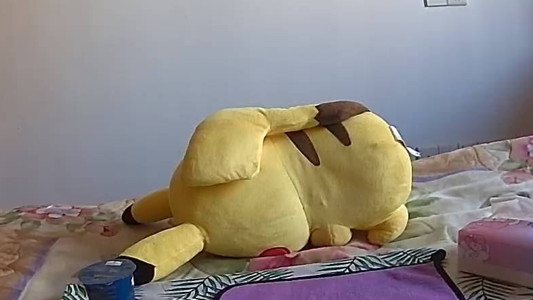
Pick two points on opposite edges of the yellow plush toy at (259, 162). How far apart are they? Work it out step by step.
Physical size ~ 21.8 cm
Edges: (251, 108), (273, 247)
Size in pixels = sqrt((273 - 251)**2 + (247 - 108)**2) = 141 px
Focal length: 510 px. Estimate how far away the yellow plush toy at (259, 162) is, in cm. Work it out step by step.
Distance from the camera = focal length * physical size / size in pixels = 510 * 21.8 / 141 = 78.9 cm
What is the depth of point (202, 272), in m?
0.74
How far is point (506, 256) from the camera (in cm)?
52.6
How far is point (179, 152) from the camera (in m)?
1.86
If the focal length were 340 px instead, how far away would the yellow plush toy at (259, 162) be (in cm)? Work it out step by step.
Distance from the camera = focal length * physical size / size in pixels = 340 * 21.8 / 141 = 52.6 cm
